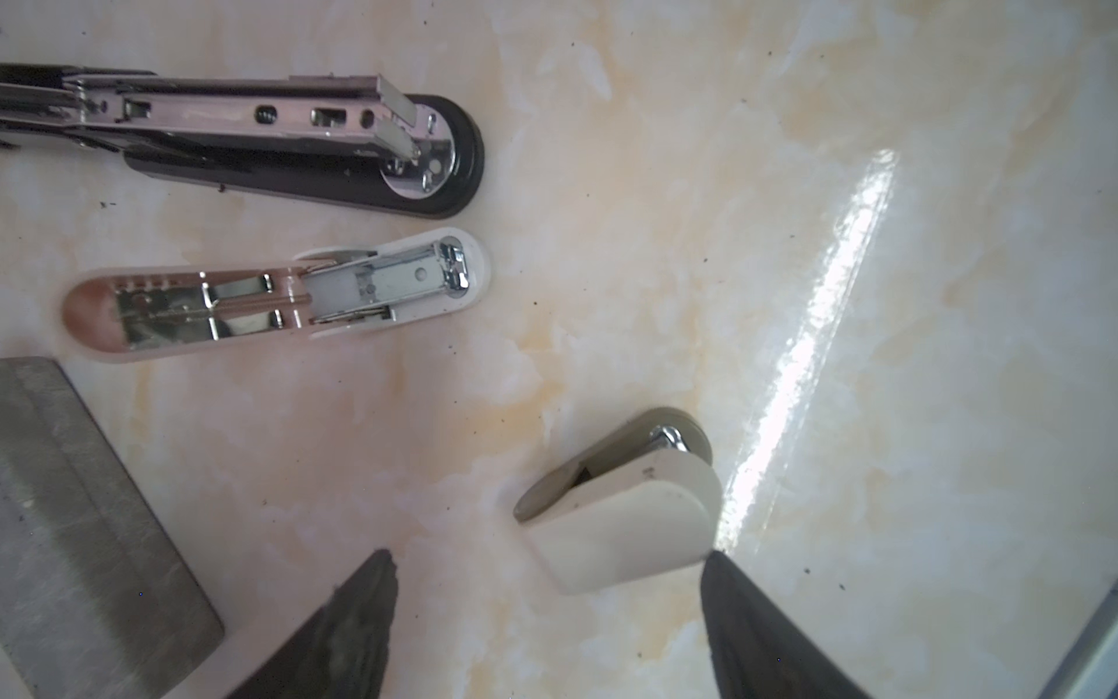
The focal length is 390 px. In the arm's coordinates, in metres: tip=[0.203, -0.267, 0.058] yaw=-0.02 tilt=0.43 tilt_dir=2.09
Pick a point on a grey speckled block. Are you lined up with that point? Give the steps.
Grey speckled block: at (110, 624)
Going straight down, the gripper lands at: (553, 539)
Offset right in the picture ≈ -0.185 m
Offset up in the picture ≈ -0.061 m
Picture right, in the arm's axes = (cos(yaw), sin(yaw)) = (cos(-0.02), sin(-0.02)) = (1.000, -0.020)
Picture up, in the arm's axes = (-sin(yaw), cos(yaw)) = (0.020, 1.000)
Move = offset right × picture right + offset up × picture up = -0.185 × (1.000, -0.020) + (-0.061) × (0.020, 1.000) = (-0.186, -0.057) m
Goal = tip + move = (0.203, -0.267) + (-0.186, -0.057) = (0.017, -0.324) m
Distance to move = √((-0.186)² + (-0.057)²) = 0.195 m
Lined up (within 0.02 m)? 0.195 ≥ 0.02, so no
